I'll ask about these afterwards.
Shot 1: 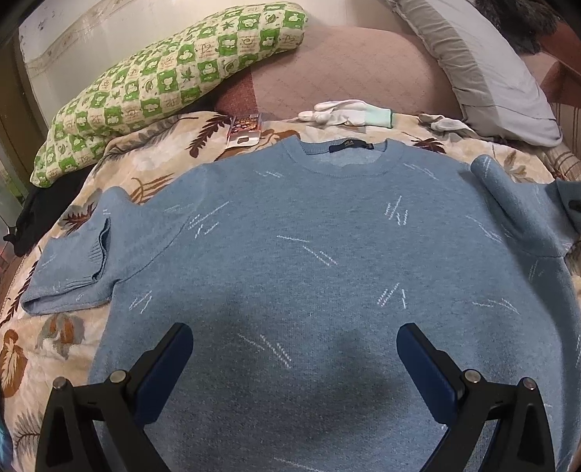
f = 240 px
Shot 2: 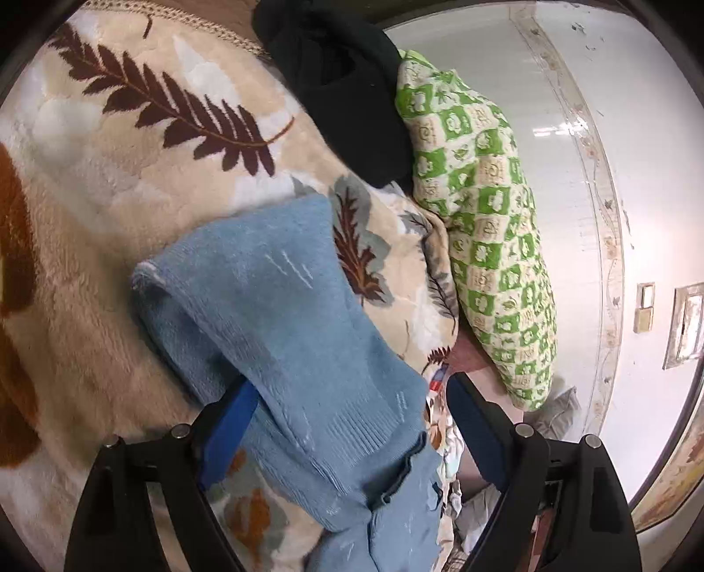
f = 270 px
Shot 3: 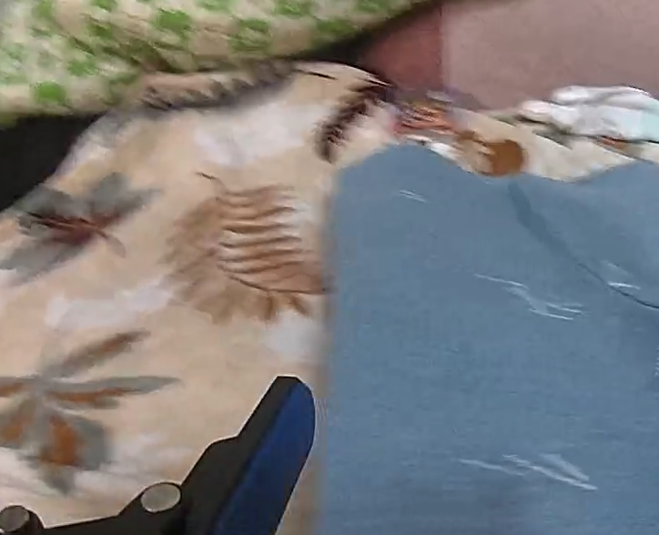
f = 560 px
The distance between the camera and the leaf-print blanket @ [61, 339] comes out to 36 cm.
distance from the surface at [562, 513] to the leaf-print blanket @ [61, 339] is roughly 33 cm
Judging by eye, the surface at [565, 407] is 22 cm from the camera.
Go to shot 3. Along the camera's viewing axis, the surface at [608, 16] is 49 cm out.
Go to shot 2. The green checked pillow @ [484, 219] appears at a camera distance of 30 cm.
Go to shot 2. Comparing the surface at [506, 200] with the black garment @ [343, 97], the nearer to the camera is the black garment @ [343, 97].
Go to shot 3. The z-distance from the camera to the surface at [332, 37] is 52 cm.
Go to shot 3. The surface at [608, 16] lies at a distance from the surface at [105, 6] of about 51 cm.
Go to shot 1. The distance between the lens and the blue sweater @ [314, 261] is 20 cm.
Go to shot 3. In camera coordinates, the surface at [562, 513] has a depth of 19 cm.
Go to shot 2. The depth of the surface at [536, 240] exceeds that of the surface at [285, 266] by 22 cm.
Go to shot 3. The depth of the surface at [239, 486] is 9 cm.
